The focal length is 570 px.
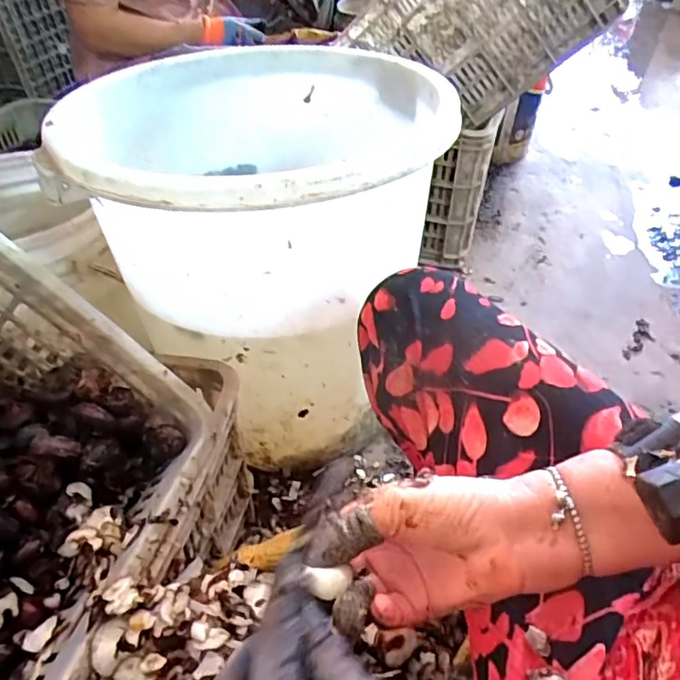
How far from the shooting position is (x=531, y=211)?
1.512 meters

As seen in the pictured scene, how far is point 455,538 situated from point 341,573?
0.062 m

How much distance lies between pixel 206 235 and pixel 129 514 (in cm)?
27.7

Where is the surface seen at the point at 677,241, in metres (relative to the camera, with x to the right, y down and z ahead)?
(0.805, -0.236, 1.361)

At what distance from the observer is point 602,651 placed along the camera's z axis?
31.9cm

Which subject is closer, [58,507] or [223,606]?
[223,606]

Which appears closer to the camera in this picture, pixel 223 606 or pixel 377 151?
pixel 223 606

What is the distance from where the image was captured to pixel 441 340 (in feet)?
1.500

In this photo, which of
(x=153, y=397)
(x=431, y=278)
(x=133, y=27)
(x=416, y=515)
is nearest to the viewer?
(x=416, y=515)

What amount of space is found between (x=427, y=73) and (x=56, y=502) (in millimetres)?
655

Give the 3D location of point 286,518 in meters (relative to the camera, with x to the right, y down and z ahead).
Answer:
(-0.075, 0.248, 0.792)

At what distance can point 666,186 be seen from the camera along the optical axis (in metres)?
1.611

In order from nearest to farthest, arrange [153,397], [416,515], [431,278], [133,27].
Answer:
[416,515]
[431,278]
[153,397]
[133,27]

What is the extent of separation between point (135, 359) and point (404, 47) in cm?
88.3

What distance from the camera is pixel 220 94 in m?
0.881

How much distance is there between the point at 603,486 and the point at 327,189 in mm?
335

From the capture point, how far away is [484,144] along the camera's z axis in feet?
3.661

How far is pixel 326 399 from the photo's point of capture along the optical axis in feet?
2.457

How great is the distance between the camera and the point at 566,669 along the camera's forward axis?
32.6cm

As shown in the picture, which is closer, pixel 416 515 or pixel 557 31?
pixel 416 515

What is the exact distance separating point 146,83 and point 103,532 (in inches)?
24.84

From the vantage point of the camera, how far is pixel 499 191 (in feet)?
5.276

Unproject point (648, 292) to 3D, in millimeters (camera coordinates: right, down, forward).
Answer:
(667, -102, 1233)
